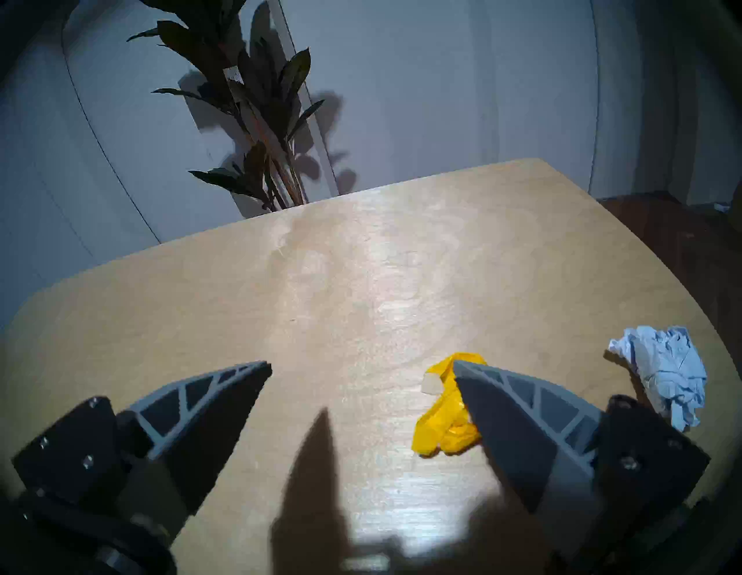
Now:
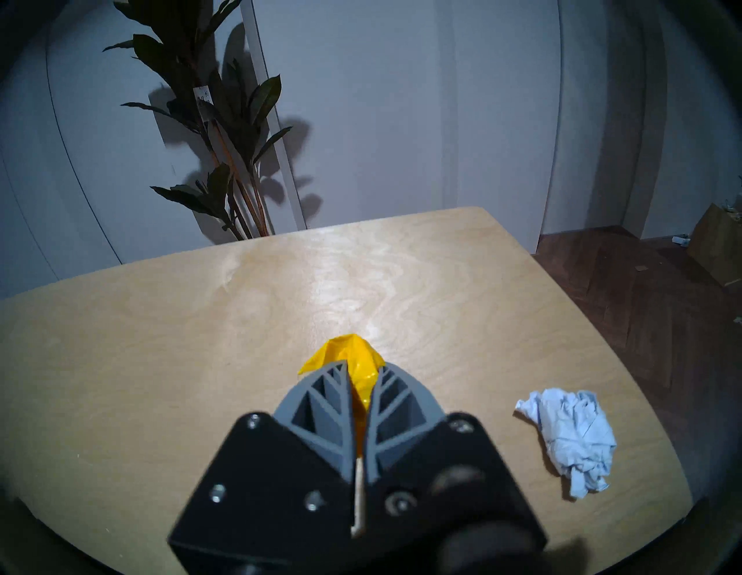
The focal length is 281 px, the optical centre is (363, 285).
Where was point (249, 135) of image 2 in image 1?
[282, 112]
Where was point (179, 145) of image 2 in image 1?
[213, 128]
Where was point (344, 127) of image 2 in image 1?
[376, 97]
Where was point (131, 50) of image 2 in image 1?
[157, 38]
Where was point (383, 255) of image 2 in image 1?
[441, 210]
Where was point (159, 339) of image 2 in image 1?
[218, 303]
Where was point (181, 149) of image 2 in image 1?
[215, 131]
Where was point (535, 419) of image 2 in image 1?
[628, 358]
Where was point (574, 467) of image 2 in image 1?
[674, 400]
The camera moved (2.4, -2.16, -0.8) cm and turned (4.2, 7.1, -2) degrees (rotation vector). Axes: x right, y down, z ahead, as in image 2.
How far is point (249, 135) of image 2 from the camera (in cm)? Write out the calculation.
Same point in image 1: (282, 112)
Lens distortion: too large to triangulate
Depth by eye: about 105.4 cm
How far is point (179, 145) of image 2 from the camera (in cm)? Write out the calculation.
Same point in image 1: (213, 128)
Lens distortion: too large to triangulate
Depth by eye: about 113.2 cm
